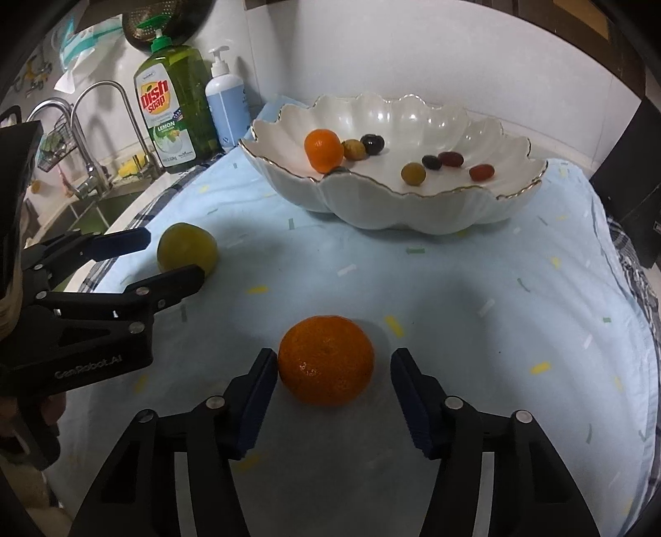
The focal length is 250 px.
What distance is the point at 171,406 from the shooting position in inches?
4.59

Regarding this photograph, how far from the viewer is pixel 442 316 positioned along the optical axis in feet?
0.466

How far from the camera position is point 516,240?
177mm

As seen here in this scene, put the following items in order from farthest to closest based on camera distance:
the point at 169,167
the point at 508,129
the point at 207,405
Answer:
1. the point at 169,167
2. the point at 508,129
3. the point at 207,405

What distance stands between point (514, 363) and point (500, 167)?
0.200m

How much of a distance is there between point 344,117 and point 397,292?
26.4cm

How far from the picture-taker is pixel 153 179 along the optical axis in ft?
1.226

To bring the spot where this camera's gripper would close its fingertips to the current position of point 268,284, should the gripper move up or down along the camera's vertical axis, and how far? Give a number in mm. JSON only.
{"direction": "up", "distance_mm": 36}

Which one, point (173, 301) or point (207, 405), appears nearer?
point (207, 405)

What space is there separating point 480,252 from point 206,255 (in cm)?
20.1

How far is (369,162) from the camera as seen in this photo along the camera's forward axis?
25.6 centimetres

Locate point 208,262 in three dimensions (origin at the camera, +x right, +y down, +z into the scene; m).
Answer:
(-0.088, -0.015, 0.164)

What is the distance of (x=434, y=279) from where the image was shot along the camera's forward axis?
0.523ft

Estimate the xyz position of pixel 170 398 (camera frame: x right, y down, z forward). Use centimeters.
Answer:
(-10.0, 6.9, 12.0)

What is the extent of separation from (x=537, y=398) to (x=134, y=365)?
20.5 cm

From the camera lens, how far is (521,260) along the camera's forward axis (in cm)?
16.4

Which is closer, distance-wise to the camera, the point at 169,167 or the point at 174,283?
the point at 174,283

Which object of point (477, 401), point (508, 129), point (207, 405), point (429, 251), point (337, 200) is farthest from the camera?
point (508, 129)

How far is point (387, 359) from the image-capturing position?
0.425ft

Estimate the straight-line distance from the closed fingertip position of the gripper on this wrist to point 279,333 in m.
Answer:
0.037

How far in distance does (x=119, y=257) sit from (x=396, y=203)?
0.919 ft

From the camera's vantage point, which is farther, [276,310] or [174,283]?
[276,310]

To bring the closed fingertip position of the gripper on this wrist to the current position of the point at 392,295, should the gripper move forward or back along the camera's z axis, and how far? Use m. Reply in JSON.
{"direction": "forward", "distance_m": 0.025}

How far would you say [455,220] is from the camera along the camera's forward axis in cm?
13.7

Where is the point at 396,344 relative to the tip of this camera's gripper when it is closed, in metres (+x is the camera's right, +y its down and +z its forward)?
(0.033, -0.004, 0.005)

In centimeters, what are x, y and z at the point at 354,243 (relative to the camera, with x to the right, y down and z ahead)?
(1.5, -3.0, 18.5)

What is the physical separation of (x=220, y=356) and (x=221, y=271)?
7.0 centimetres
